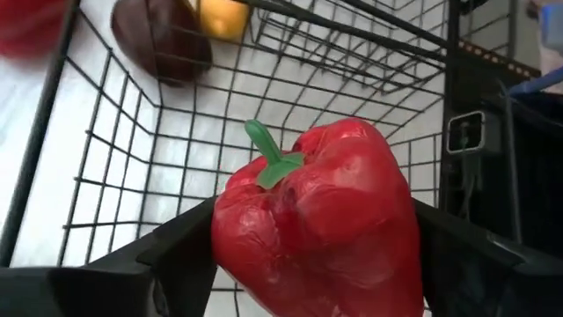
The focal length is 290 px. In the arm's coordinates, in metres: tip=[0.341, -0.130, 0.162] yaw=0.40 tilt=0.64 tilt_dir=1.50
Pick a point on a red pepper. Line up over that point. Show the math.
Red pepper: pixel (318, 219)
Spot straight below the gripper: (310, 210)
Gap right in the picture ≈ -0.015 m (measured in the arm's xy plane; from this camera angle, the point appears right of the landing spot)
Gap up in the picture ≈ -0.004 m
Picture right, in the arm's axes = (cos(yaw), sin(yaw)) = (cos(0.40), sin(0.40)) = (0.921, 0.389)
Picture up, in the arm's axes = (-sin(yaw), cos(yaw)) = (-0.389, 0.921)
Move = gap right × picture right + gap up × picture up = -0.015 × (0.921, 0.389) + (-0.004) × (-0.389, 0.921) = (-0.012, -0.010) m
Target = tip + move = (0.341, -0.130) + (-0.012, -0.010) = (0.329, -0.140) m
Length of the move = √((-0.012)² + (-0.010)²) = 0.016 m
Lined up already (within 0.02 m)? 0.016 < 0.02, so yes
